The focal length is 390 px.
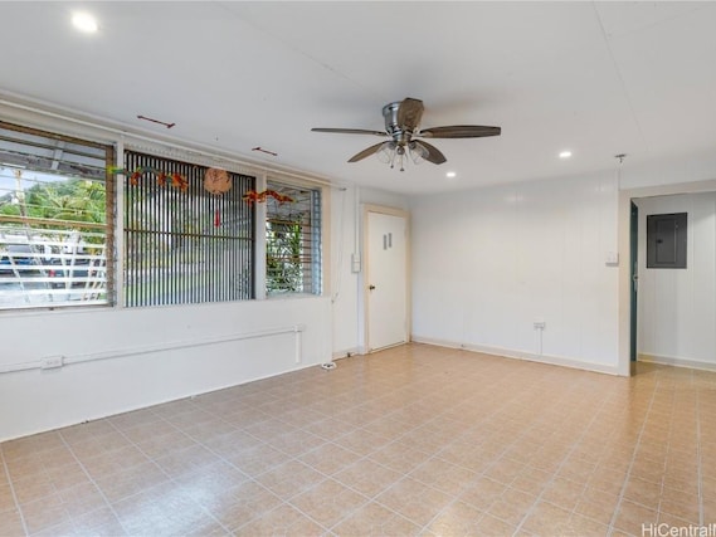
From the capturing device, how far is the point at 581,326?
4.99 m

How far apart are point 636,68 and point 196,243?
12.3ft

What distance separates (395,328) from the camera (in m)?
6.27

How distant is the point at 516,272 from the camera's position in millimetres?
5533

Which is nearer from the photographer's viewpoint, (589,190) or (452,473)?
(452,473)

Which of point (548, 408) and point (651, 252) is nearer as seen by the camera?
point (548, 408)

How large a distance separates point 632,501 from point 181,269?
3.83m

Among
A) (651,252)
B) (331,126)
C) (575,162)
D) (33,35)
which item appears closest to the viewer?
(33,35)

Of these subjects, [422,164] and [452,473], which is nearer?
[452,473]

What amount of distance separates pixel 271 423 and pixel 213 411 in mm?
598

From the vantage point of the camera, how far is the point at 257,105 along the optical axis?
9.42ft

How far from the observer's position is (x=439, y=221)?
6.26 m

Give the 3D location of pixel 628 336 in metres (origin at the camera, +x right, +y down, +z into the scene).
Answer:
(3.12, 0.78, 4.65)

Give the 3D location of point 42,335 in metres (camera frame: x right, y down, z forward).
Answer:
(-2.37, 0.50, 2.84)

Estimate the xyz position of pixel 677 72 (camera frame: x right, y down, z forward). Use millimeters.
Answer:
(1916, -1181, 2433)

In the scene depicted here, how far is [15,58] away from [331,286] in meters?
3.76

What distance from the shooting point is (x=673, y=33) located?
6.70 feet

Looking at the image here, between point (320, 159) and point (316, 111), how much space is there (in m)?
1.31

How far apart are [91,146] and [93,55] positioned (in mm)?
1276

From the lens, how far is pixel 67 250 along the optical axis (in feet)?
10.0

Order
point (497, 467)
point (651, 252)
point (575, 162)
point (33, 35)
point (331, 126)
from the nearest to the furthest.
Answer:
1. point (33, 35)
2. point (497, 467)
3. point (331, 126)
4. point (575, 162)
5. point (651, 252)

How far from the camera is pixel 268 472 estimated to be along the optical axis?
241cm

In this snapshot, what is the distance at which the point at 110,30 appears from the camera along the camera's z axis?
1966 millimetres
